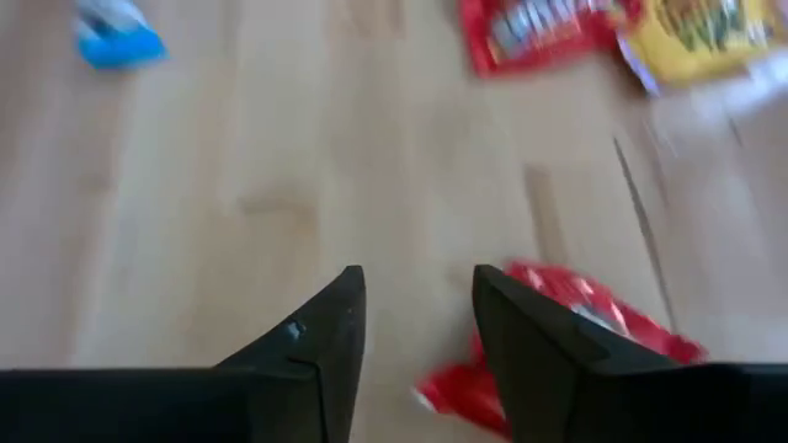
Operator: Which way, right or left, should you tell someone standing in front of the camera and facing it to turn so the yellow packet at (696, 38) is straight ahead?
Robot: Left.
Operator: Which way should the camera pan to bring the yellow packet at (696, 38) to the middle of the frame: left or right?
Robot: Right.
